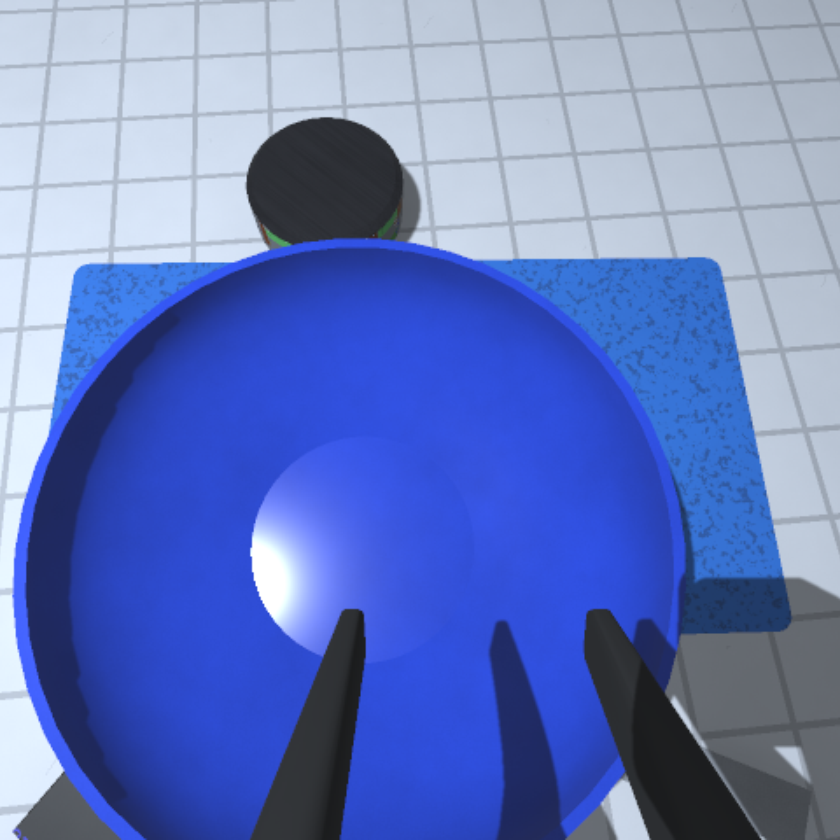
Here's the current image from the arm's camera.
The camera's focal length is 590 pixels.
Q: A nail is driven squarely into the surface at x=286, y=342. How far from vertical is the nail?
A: 44 deg.
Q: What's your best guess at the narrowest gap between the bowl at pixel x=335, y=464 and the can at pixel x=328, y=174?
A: 3.7 cm.
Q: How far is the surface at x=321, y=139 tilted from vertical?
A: 90 deg.
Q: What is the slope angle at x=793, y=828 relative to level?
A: 0 deg.
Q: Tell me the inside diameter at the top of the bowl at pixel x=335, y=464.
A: 24.0 cm.
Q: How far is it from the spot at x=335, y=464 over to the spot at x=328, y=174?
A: 15.6 cm.
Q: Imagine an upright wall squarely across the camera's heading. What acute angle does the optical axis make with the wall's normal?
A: 73 deg.
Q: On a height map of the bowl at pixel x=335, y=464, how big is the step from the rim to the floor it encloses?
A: 7.3 cm.
